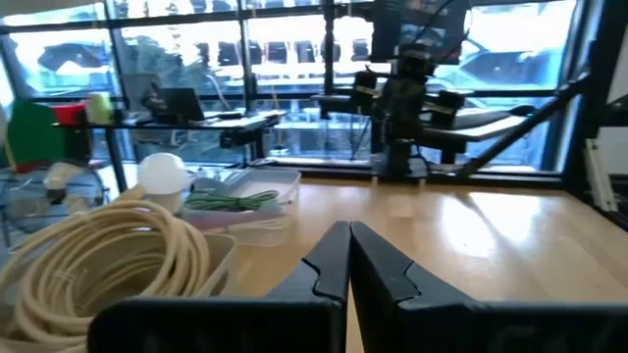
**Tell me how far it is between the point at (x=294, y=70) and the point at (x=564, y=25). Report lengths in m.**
They're about 2.553 metres apart.

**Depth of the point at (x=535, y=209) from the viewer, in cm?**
The point at (x=535, y=209) sits about 58.7 centimetres away.

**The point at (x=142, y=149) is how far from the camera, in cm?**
344.9 centimetres, roughly.

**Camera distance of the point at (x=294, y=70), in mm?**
Roughly 3332 millimetres from the viewpoint.

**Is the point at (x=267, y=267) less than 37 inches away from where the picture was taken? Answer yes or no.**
yes

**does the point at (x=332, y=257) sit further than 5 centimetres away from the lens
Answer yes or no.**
yes

